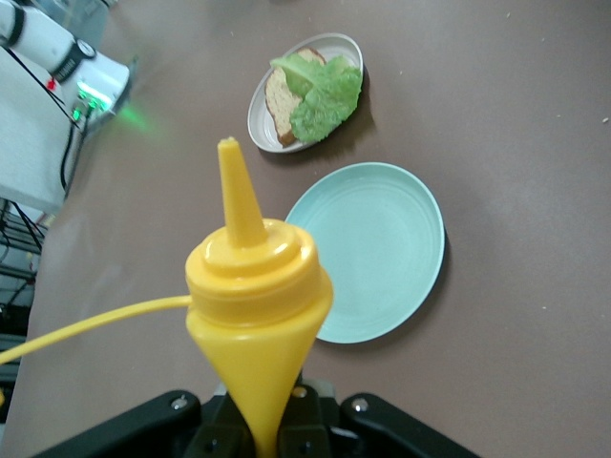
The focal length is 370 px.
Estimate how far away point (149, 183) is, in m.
0.731
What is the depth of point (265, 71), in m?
0.645
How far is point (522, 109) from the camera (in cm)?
36.4
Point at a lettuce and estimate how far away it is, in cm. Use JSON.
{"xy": [327, 88], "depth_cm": 46.9}
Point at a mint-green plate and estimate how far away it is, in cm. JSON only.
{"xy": [372, 218], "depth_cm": 40.7}
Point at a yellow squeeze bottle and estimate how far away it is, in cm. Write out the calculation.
Location: (260, 285)
Edge pixels: (187, 282), (323, 319)
Size in the image = √((323 − 187)² + (319 − 282)²) = 141 px
Real size ≈ 3.7 cm
Distance from the camera = focal length × real size / size in the image = 370 × 3.7 / 141 = 9.7 cm
